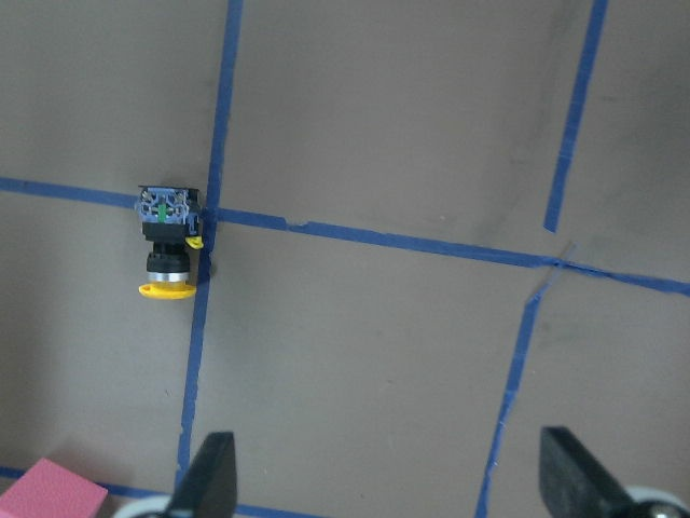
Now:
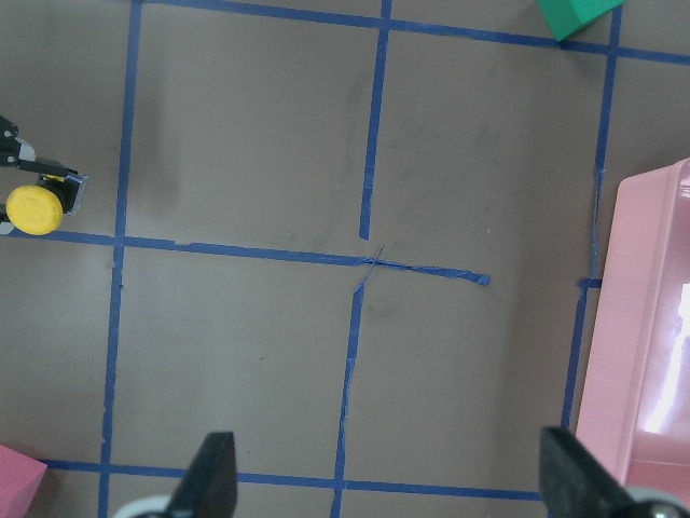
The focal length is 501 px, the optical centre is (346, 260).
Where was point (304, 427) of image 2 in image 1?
[438, 473]
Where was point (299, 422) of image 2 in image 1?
[432, 466]
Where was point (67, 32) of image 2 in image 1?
out of view
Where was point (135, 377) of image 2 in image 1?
[223, 392]
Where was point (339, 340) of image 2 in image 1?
[497, 366]
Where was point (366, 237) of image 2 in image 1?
[552, 229]
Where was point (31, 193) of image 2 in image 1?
moved
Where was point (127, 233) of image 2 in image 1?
[222, 204]
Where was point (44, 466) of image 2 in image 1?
[104, 492]
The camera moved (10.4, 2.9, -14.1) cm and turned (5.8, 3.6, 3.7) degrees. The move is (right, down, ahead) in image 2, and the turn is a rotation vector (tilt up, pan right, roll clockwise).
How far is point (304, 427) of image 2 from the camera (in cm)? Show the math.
Match in image 1: (438, 473)
Lens distortion: small
Corrected for the turn = (438, 473) rotated by (-5.8, -3.6, -3.7) degrees = (425, 527)
Disparity in x = 425 - 304 = 121 px
Pixels from centre = 425 - 346 = 79 px
Depth = (focal length · move right - pixels from centre · move ahead) / disparity = (501 · 10.4 - 79 · (-14.1)) / 121 = (5210.4 - (-1113.9)) / 121 = 6324.3 / 121 = 52.3 cm
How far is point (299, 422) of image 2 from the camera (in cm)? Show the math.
Match in image 1: (432, 466)
Lens distortion: small
Corrected for the turn = (432, 466) rotated by (-5.8, -3.6, -3.7) degrees = (418, 520)
Disparity in x = 418 - 299 = 119 px
Pixels from centre = 418 - 346 = 72 px
Depth = (focal length · move right - pixels from centre · move ahead) / disparity = (501 · 10.4 - 72 · (-14.1)) / 119 = (5210.4 - (-1015.2)) / 119 = 6225.6 / 119 = 52.3 cm
